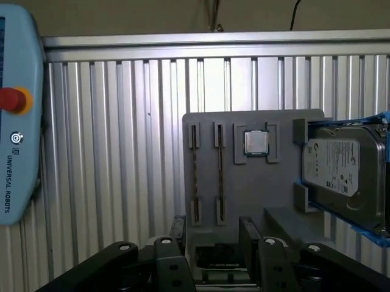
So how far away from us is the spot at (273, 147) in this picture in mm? 341 millimeters
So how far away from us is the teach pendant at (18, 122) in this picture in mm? 314 millimeters
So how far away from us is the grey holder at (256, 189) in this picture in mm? 353 millimeters
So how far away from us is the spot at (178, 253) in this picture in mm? 99 millimeters
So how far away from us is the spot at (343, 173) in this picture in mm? 255 millimeters
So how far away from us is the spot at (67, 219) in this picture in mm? 361 millimeters
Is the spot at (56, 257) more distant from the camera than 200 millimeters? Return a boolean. true
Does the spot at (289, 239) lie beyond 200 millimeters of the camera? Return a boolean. true
